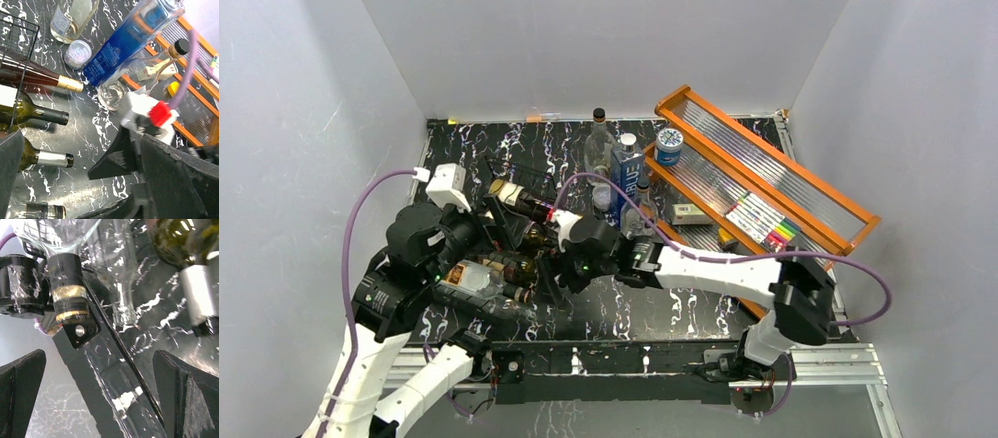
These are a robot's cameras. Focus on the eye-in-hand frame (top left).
distance between the gold-foil bottle at (31, 75) and the small jar at (77, 53)	14 centimetres
range to the gold-foil bottle at (31, 75)	40 centimetres
depth reading for the spot at (204, 81)	53 centimetres
the silver-foil bottle at (51, 159) vs the small jar at (77, 53) closest	the silver-foil bottle
the black-capped green bottle at (31, 112)/the spot at (85, 41) farther from lens	the spot at (85, 41)
